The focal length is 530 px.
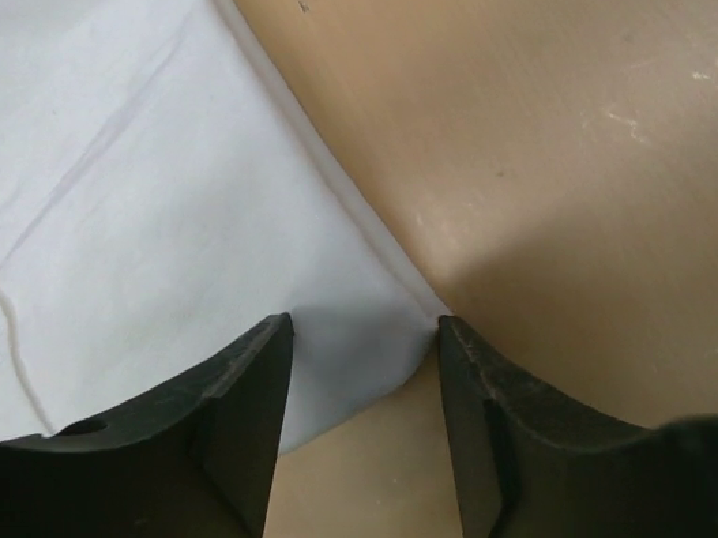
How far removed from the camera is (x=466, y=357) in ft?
0.351

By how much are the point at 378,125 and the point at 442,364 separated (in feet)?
0.228

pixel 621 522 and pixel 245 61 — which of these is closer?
pixel 621 522

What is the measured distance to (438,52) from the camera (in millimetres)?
145

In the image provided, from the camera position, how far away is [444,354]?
0.131m

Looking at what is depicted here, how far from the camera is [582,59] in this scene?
13.1 centimetres

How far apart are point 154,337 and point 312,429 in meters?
0.052

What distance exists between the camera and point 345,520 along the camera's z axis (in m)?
0.169

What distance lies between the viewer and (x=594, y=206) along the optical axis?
13.3 centimetres

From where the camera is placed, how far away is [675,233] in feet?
0.415

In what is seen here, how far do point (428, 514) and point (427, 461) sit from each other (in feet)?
0.055

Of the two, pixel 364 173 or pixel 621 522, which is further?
pixel 364 173

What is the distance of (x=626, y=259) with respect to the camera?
5.16 inches

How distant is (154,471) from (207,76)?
0.372ft

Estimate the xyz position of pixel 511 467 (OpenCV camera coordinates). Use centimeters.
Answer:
(1.9, 2.5, 6.6)

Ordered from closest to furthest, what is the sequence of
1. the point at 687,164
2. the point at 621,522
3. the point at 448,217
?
the point at 621,522, the point at 687,164, the point at 448,217

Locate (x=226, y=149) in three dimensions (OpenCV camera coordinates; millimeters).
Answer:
(-35, -32, 145)

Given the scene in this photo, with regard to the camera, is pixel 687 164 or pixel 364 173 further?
pixel 364 173

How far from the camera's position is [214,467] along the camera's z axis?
0.085m

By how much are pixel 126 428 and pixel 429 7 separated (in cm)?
12.8

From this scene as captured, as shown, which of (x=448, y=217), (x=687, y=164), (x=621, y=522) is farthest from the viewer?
(x=448, y=217)

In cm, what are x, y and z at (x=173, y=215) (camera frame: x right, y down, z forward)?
(-5.1, -1.5, 15.0)

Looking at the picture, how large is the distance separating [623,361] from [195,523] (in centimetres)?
10.8
